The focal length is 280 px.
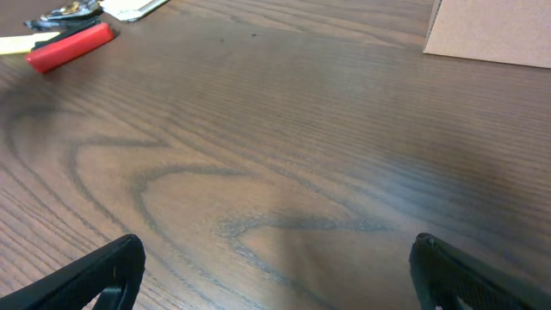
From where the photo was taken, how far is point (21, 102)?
326 millimetres

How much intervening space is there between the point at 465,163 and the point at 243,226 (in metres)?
0.167

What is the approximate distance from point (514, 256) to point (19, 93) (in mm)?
503

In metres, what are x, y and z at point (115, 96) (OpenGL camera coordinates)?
(-0.172, 0.063, -0.304)

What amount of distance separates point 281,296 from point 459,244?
0.116 metres

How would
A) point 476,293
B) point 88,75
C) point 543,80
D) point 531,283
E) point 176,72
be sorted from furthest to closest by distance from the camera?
point 88,75, point 176,72, point 543,80, point 531,283, point 476,293

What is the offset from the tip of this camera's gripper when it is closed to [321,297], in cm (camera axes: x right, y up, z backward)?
(3.0, -5.3, -7.6)

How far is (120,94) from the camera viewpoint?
0.303 m

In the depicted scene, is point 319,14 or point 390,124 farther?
point 319,14

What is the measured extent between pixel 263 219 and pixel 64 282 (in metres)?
0.147

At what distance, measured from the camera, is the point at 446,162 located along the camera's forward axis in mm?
203

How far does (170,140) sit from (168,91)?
0.217 ft

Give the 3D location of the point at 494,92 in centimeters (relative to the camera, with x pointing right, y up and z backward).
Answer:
(18.2, 5.0, -22.7)

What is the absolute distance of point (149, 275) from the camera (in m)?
0.195

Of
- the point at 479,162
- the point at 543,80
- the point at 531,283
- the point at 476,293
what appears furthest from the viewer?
the point at 543,80

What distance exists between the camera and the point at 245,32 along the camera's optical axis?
0.324 meters

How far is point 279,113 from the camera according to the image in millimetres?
252

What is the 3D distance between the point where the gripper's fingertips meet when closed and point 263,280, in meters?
0.099

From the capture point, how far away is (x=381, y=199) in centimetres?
19.6

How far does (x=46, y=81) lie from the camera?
1.118 ft

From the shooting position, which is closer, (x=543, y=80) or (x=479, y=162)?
(x=479, y=162)

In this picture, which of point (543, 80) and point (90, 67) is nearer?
point (543, 80)

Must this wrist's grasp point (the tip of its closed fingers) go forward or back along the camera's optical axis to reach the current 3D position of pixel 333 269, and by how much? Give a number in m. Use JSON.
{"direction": "forward", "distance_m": 0.083}

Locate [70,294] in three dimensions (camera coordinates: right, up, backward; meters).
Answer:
(-0.047, -0.032, -0.064)

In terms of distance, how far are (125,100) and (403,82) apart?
10.96 inches

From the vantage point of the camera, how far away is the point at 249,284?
181 mm

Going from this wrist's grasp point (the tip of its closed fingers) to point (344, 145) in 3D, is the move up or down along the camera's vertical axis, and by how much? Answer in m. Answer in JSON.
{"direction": "up", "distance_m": 0.041}
